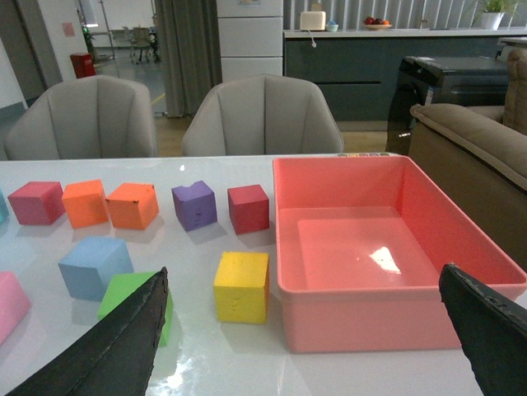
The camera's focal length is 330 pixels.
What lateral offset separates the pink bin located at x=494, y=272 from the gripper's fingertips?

24.6 centimeters to the right

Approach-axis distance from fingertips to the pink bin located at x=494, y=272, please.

19.7 centimeters

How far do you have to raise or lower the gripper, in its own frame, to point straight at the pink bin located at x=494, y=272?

17.8 centimeters down

